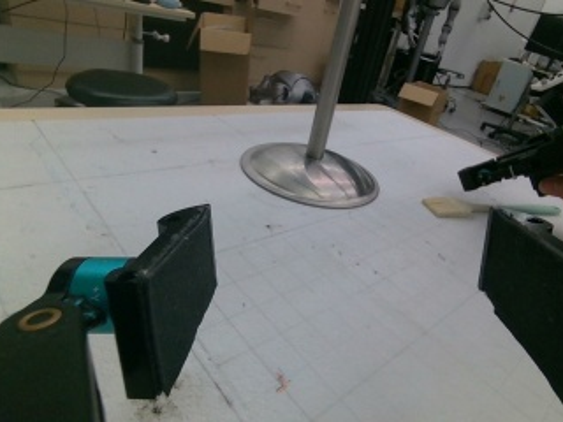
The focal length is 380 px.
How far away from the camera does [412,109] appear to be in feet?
9.57

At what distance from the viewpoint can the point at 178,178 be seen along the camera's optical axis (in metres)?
0.35

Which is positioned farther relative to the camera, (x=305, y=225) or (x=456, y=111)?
(x=456, y=111)

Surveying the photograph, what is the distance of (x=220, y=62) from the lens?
221.8 centimetres

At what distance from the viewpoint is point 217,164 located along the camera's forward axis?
1.262 feet

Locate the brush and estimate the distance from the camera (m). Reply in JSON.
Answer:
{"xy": [449, 208], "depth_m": 0.392}

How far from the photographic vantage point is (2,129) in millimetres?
366

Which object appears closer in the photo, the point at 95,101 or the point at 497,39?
the point at 95,101

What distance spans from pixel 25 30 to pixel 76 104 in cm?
85.3

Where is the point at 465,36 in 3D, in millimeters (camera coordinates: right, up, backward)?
(1965, 1872, -3909)

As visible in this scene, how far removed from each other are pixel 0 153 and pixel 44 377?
13.69 inches

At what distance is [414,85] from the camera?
290.6 cm

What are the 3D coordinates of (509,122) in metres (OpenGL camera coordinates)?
(2.212, 0.864, -3.523)

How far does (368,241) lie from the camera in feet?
1.02

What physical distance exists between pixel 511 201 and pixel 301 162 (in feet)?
0.90

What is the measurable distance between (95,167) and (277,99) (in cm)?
243.6

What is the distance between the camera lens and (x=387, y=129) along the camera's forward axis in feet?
2.05

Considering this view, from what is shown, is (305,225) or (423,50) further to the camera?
(423,50)
